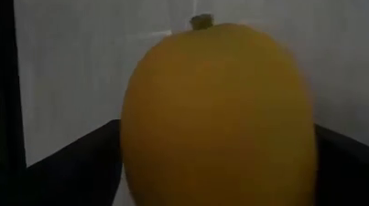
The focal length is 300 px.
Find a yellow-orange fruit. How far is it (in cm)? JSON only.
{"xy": [218, 129], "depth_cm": 6.5}
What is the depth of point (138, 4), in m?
0.124
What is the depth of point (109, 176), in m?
0.089
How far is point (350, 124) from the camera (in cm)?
10.6
